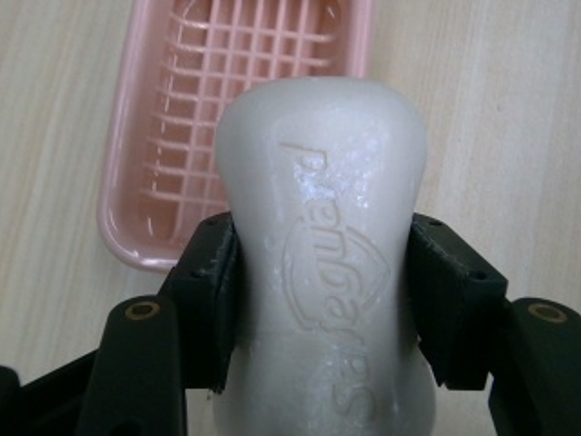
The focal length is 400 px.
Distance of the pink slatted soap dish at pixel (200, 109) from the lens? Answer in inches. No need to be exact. 6
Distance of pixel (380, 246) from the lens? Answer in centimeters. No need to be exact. 7
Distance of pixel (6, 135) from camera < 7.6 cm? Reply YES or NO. NO
